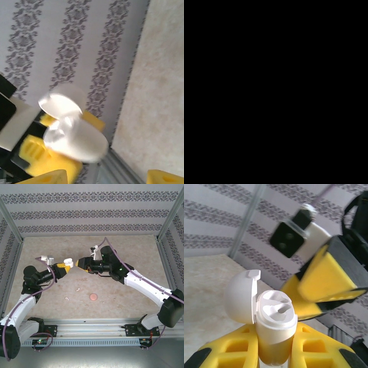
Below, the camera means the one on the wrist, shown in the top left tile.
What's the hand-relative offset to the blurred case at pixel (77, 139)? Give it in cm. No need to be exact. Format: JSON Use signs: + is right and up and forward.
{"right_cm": -2, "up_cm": 1, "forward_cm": 2}

